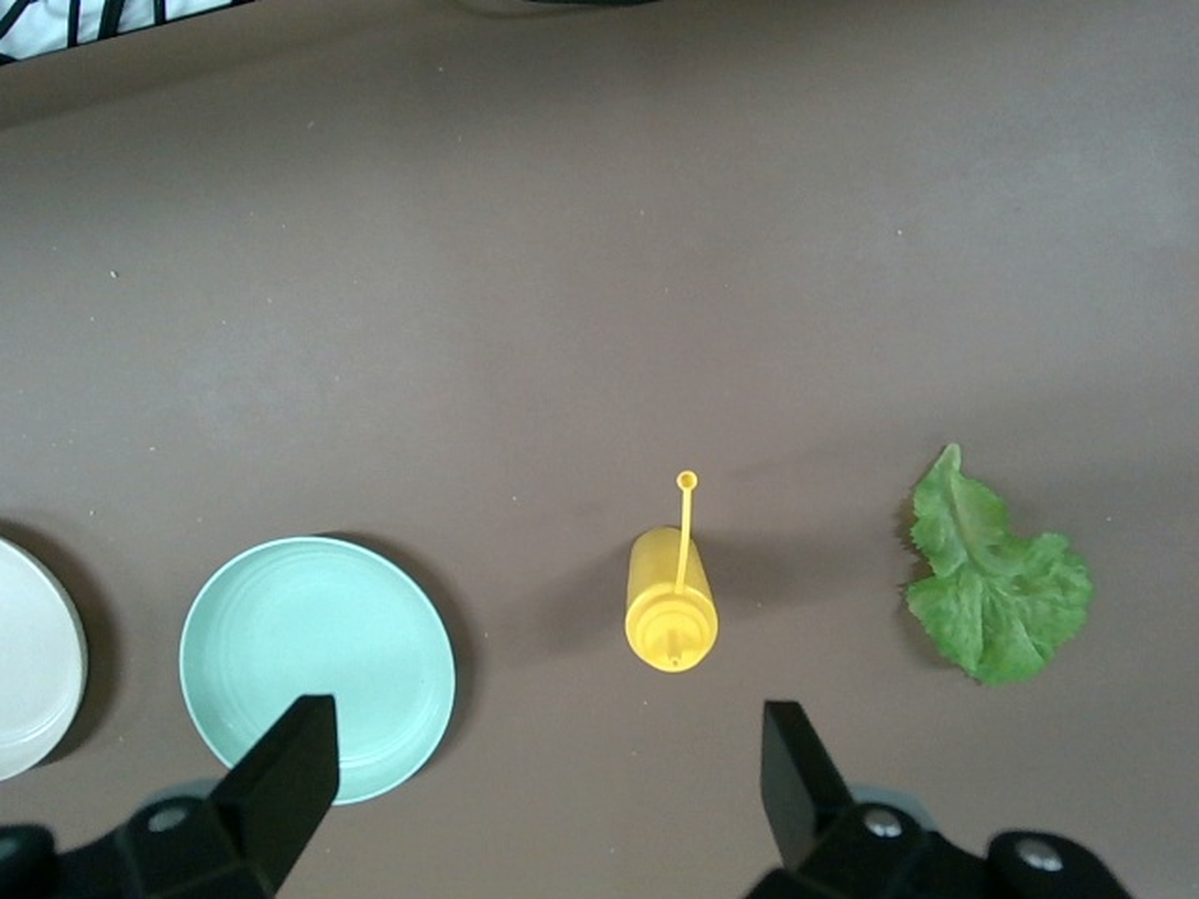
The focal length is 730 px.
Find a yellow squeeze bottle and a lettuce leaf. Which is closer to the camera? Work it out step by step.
Yellow squeeze bottle: at (673, 607), depth ≈ 36.8 cm
Lettuce leaf: at (993, 590), depth ≈ 49.4 cm
Comparison: 36.8 < 49.4
Closer: yellow squeeze bottle
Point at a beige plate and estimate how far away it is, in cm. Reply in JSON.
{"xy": [29, 656], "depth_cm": 53.1}
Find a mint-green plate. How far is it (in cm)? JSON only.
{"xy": [321, 663], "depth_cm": 53.1}
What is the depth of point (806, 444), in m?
0.502
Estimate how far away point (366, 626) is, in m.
0.526
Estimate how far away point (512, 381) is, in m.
0.506
